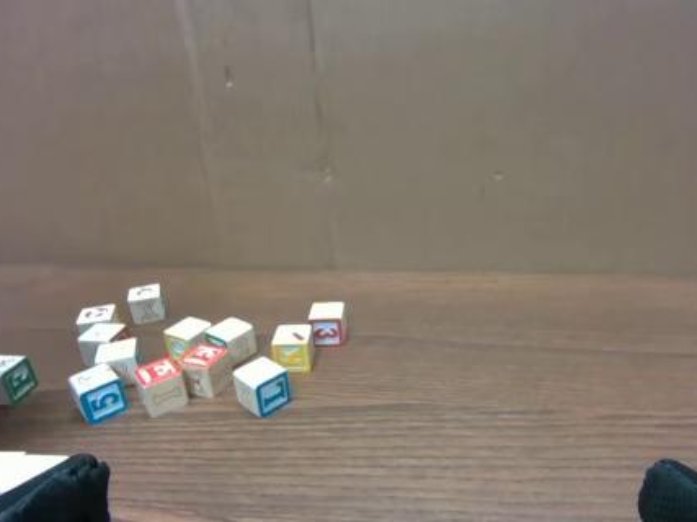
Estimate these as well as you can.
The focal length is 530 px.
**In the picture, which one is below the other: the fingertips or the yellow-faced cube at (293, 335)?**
the fingertips

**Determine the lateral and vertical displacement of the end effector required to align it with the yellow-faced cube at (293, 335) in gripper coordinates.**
8.3 cm to the left / 14.9 cm down

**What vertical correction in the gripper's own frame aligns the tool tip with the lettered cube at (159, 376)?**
15.5 cm down

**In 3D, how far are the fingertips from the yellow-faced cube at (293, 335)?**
36.4 cm

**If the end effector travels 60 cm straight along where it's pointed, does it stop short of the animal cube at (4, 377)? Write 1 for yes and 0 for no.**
0

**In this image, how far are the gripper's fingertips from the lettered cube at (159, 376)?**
35.6 cm

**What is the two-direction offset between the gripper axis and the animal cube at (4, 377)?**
30.9 cm to the left / 16.6 cm down

